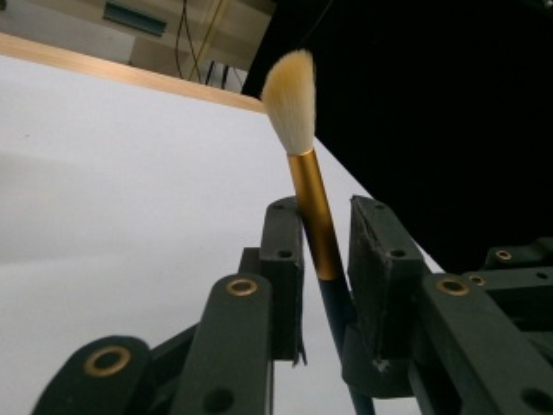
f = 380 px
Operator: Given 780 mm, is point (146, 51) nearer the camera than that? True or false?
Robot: false
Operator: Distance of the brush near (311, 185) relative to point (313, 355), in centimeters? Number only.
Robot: 17.1
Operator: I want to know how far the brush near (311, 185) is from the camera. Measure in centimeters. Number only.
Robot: 8.7
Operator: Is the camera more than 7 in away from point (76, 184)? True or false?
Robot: true
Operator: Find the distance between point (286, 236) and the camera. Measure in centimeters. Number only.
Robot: 8.1
